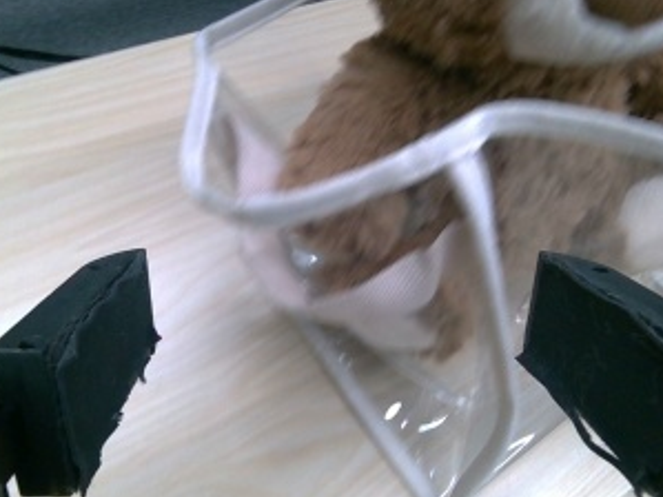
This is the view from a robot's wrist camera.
The surface at (134, 478) — depth (cm)? Return JSON.

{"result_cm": 23.8}

closer one? the surface at (149, 433) / the surface at (486, 400)
Return JSON.

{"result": "surface at (149, 433)"}

Estimate how far from the lens the surface at (284, 358) is. (Unit: cm) Return JSON.

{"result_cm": 28.6}

Need depth of the surface at (185, 265) from the camera. (Unit: cm) Return JSON.

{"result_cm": 30.6}

